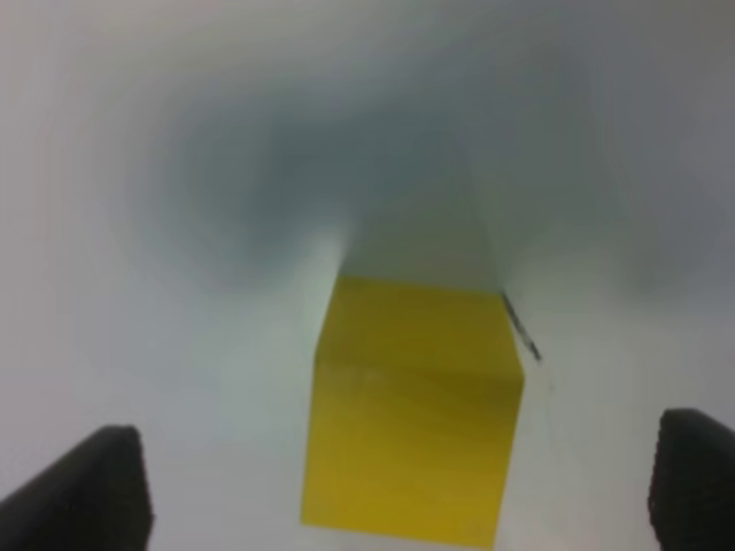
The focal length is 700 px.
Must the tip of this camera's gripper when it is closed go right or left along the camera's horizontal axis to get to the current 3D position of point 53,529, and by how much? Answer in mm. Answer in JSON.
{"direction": "left", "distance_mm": 42}

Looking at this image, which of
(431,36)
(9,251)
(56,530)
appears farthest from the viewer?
(9,251)

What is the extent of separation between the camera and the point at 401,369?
0.128 metres

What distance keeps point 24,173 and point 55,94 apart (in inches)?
0.80

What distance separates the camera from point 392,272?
0.165 m

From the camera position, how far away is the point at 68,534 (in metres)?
0.092

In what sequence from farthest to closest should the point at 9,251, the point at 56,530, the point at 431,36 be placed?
the point at 9,251 → the point at 431,36 → the point at 56,530

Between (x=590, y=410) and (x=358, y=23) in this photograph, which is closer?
(x=358, y=23)

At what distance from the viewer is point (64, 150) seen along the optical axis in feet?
0.527

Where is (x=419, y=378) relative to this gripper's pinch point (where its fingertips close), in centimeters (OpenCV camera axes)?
(0.7, -1.1, 0.8)

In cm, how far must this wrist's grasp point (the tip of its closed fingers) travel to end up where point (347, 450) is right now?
1.5

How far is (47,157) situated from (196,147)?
0.035 meters

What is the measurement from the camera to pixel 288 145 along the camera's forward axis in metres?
0.157

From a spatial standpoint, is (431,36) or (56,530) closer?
(56,530)

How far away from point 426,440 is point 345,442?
0.015m

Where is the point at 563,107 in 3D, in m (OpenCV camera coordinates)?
(0.042, -0.036, 0.151)

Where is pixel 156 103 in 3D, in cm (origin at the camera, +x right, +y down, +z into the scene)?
(-4.7, -3.8, 15.6)

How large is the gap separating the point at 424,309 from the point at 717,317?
69 mm

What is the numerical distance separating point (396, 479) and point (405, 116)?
7.7cm

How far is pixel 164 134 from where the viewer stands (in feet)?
0.519

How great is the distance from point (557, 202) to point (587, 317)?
29mm

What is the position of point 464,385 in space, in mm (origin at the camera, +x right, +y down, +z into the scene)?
(17, 20, 128)

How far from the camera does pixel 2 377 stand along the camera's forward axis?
0.590 ft

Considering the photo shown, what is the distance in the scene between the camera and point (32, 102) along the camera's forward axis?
158mm

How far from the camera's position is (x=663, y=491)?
116mm

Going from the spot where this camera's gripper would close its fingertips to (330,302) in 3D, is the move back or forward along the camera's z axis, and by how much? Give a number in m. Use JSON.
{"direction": "forward", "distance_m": 0.033}
